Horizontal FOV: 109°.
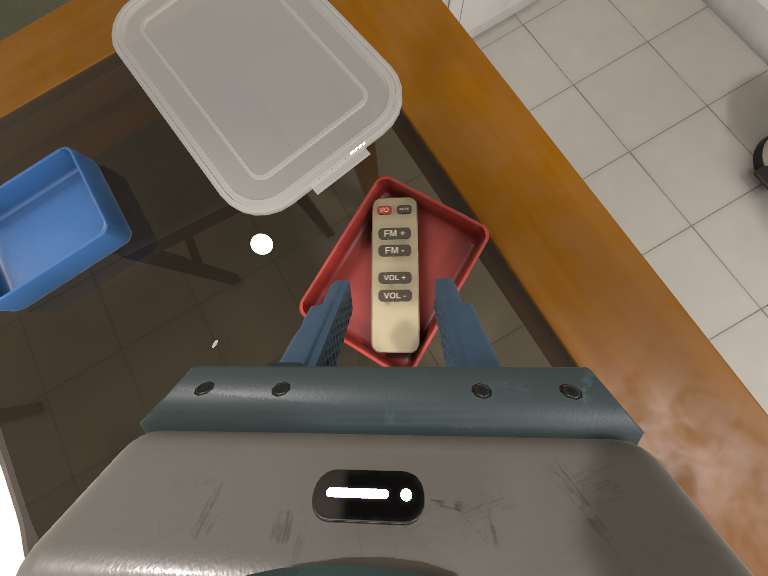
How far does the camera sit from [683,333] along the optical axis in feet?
0.69

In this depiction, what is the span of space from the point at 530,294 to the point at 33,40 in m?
0.58

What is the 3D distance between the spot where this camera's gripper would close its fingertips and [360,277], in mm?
75

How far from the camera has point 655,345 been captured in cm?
21.1

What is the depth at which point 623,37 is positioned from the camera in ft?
3.52

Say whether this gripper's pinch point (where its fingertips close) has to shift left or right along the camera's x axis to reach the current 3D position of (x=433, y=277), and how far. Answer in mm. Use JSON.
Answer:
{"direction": "right", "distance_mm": 36}

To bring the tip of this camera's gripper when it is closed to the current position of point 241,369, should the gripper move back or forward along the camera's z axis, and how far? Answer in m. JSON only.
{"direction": "back", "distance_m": 0.085}

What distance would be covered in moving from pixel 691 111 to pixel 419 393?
1610mm

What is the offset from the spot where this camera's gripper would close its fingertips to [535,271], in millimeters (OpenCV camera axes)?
(119, -17, 62)

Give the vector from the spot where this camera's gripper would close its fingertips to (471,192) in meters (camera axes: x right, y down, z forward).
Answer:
(0.071, -0.087, 0.076)

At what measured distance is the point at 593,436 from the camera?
2.25 inches

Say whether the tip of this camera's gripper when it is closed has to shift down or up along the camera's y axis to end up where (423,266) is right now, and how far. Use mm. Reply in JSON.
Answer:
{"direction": "up", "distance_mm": 22}

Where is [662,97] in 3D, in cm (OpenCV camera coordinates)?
(103.6, -70.9, 102.8)

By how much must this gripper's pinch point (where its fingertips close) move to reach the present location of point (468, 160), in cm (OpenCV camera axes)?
(7.0, -11.6, 8.0)

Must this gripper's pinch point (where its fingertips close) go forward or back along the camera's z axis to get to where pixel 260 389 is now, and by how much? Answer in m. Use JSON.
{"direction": "back", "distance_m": 0.092}

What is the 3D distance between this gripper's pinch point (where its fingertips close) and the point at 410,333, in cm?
5.7

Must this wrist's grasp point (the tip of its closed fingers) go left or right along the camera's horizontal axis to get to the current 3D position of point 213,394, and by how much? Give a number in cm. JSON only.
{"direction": "left", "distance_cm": 4.9}

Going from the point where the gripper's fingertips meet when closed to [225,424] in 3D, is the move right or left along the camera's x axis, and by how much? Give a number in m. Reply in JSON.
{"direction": "left", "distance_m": 0.041}

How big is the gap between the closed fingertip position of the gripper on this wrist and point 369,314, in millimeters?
69

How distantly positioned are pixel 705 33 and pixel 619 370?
1692mm
